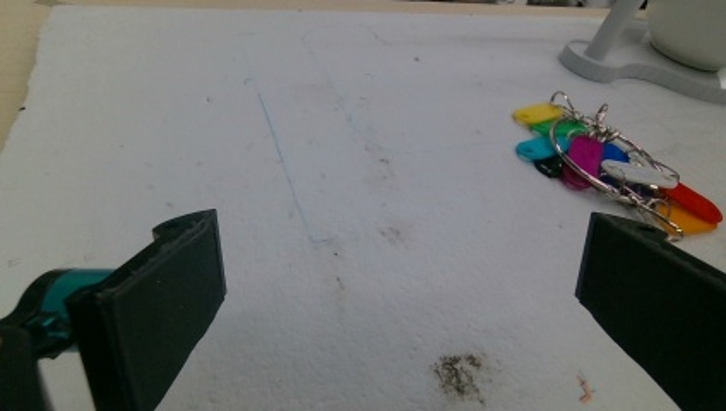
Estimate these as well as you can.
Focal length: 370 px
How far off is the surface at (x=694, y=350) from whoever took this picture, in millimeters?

The depth is 65 mm.

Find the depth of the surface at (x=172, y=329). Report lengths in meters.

That's 0.068 m.

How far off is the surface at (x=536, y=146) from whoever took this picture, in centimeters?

I'd say 26.4 cm.

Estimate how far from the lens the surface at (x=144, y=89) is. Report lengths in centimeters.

It's about 23.9 cm away.

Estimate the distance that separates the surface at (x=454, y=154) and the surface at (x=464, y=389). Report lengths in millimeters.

roughly 148 mm

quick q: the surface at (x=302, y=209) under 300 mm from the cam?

yes

